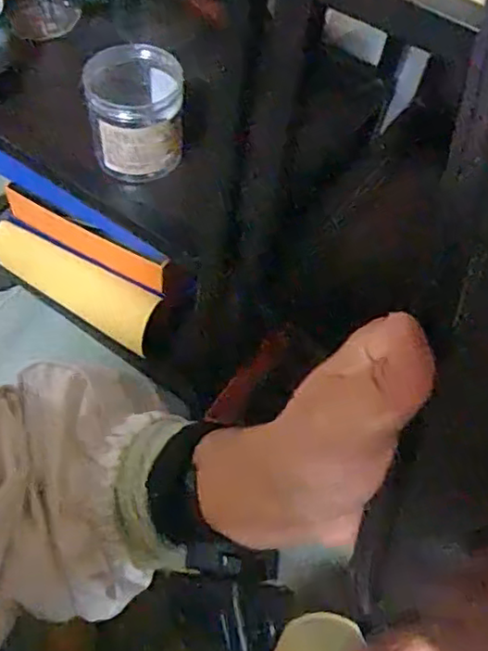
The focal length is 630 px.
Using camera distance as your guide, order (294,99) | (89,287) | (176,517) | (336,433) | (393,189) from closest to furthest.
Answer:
(336,433) < (176,517) < (294,99) < (393,189) < (89,287)

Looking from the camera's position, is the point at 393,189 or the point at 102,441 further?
the point at 393,189

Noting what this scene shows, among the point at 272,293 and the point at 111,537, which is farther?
the point at 272,293

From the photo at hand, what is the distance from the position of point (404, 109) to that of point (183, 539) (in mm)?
372

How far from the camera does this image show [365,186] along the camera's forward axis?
1.899 ft

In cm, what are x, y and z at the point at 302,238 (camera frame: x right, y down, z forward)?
(6.0, -8.9, 63.8)

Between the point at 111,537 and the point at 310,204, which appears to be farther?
the point at 310,204

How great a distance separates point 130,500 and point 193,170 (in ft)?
1.08

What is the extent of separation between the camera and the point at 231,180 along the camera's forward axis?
580 mm

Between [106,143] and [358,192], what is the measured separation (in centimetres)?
23.7

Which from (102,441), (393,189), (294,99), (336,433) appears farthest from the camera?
(393,189)

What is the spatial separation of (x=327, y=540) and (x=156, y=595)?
0.17 metres

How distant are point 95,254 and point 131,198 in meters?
0.20

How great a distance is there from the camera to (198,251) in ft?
2.15

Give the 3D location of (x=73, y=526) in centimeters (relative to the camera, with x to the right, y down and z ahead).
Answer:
(-9.1, 10.6, 34.9)

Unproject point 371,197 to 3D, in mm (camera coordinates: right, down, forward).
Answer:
(121, -120, 588)

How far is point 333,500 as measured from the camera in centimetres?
23.8

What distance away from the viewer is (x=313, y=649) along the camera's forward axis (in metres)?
0.39

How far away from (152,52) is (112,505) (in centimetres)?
38.4

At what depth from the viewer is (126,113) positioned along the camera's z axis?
0.51m

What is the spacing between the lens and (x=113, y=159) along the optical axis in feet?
1.80

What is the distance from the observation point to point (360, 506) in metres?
0.24

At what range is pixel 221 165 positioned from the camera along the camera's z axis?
1.846ft
